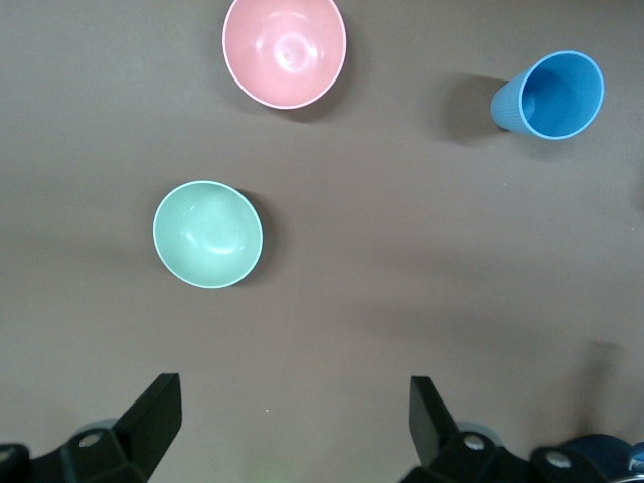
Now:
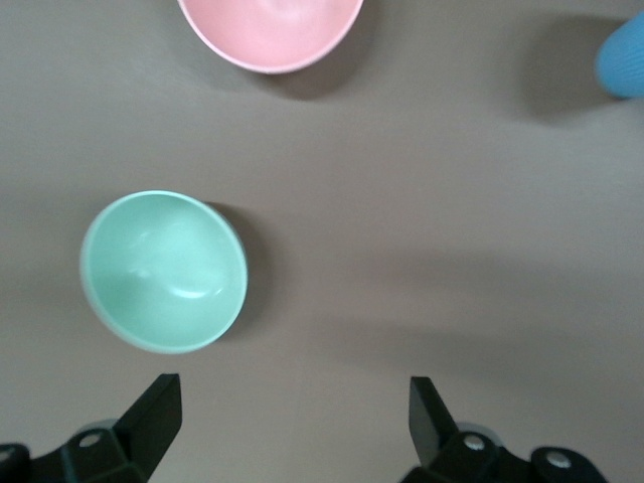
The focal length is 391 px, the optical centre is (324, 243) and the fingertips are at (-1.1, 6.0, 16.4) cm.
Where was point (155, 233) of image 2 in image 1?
[199, 209]
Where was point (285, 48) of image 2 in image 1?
[291, 90]
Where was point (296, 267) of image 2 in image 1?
[294, 236]
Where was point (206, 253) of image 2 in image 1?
[233, 223]
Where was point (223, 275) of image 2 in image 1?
[243, 239]
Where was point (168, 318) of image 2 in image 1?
[202, 265]
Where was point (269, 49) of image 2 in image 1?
[280, 91]
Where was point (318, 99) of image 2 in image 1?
[311, 121]
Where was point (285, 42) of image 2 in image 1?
[291, 86]
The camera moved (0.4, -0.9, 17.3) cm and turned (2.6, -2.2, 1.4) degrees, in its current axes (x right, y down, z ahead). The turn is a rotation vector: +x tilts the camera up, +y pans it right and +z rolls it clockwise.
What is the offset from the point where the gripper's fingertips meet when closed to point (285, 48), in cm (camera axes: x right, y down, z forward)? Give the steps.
In image 1: (291, 90)
Lens distortion: small
With the camera's turn undone = (291, 90) rotated by (-2.6, 2.2, -1.4) degrees = (303, 111)
Shift in y = 111 - 48 = 63 px
Pixels from centre = 111 - 243 = -132 px
Depth = (focal length · move down - pixels from centre · move ahead) / shift = (391 · (-0.9) - (-132) · 17.3) / 63 = (-351.9 - (-2283.6)) / 63 = 1931.7 / 63 = 30.7 cm
Right of the camera = (x - centre x) · depth / focal length = (285 - 324) · 30.7 / 391 = -3.1 cm
Down from the camera = (y - centre y) · depth / focal length = (48 - 243) · 30.7 / 391 = -15.3 cm
Offset = (right, down, depth) - fingertips = (-3.1, -15.3, 30.7) - (-1.1, 6.0, 16.4) = (-2.0, -21.3, 14.3) cm
Between the fingers? no
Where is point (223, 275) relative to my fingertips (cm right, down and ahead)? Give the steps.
In image 1: (243, 239)
Lens distortion: small
With the camera's turn undone = (243, 239) rotated by (-2.6, 2.2, -1.4) degrees = (259, 258)
Shift in x = 259 - 223 = 36 px
Pixels from centre = 259 - 324 = -65 px
Depth = (focal length · move right - pixels from centre · move ahead) / shift = (391 · 0.4 - (-65) · 17.3) / 36 = (156.4 - (-1124.5)) / 36 = 1280.9 / 36 = 35.6 cm
Right of the camera = (x - centre x) · depth / focal length = (223 - 324) · 35.6 / 391 = -9.2 cm
Down from the camera = (y - centre y) · depth / focal length = (275 - 243) · 35.6 / 391 = 2.9 cm
Offset = (right, down, depth) - fingertips = (-9.2, 2.9, 35.6) - (-1.1, 6.0, 16.4) = (-8.1, -3.1, 19.2) cm
Between the fingers? no
